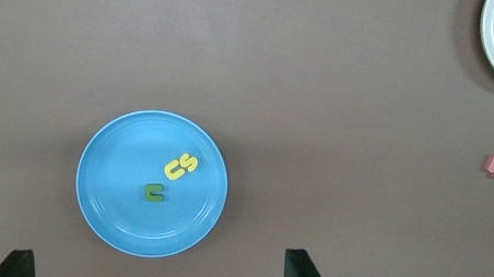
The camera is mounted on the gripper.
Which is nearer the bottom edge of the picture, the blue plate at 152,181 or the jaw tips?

the jaw tips

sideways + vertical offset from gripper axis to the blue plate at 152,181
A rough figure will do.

left by 4 cm / down by 9 cm

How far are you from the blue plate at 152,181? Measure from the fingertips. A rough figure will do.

~41 cm

